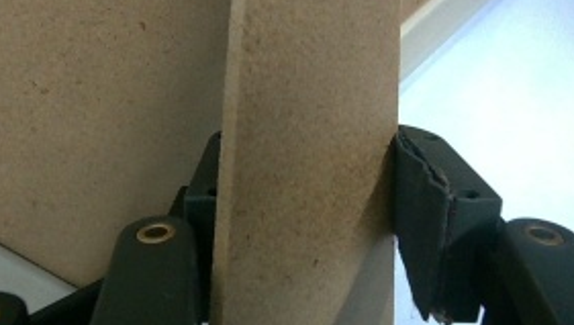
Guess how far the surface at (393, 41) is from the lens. 9.3 centimeters
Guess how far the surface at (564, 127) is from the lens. 17.7 centimeters
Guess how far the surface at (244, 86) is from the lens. 6.8 centimeters
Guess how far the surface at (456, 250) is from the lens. 7.5 centimeters
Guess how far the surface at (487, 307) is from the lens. 7.5 centimeters
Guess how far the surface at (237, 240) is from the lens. 6.9 centimeters
